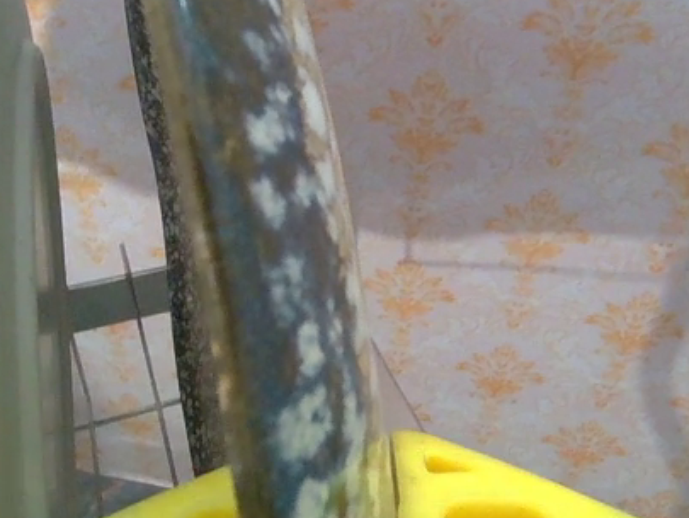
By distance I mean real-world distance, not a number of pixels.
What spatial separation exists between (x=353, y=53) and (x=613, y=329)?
0.770 ft

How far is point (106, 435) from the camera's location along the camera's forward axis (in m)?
0.602

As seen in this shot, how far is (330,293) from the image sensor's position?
2.10 inches

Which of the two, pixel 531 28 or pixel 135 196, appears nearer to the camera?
pixel 531 28

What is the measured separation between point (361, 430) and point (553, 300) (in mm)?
374

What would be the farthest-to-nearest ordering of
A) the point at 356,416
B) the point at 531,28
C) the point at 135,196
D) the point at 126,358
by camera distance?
1. the point at 126,358
2. the point at 135,196
3. the point at 531,28
4. the point at 356,416

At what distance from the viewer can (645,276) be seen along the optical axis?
0.382 m

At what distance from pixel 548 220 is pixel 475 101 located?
0.084 meters

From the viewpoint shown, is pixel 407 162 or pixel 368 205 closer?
pixel 407 162

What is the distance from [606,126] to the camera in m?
0.328

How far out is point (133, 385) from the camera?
549 mm

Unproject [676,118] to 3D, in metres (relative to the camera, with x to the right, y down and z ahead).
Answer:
(0.163, -0.069, 0.317)

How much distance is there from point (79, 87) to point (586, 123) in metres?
0.280

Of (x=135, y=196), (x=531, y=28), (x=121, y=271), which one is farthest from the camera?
(x=121, y=271)

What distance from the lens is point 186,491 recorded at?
0.244 ft

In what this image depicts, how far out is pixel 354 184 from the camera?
0.382 meters

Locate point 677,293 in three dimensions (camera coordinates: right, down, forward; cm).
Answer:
(19.5, 2.0, 38.5)

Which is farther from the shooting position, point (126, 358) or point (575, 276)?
point (126, 358)

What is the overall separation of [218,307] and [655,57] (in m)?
0.314

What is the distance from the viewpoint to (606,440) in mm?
479

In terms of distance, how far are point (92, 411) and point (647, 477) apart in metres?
0.444

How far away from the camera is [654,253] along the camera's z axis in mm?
370

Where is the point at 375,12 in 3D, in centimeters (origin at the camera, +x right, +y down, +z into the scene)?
(1.5, -11.9, 31.5)
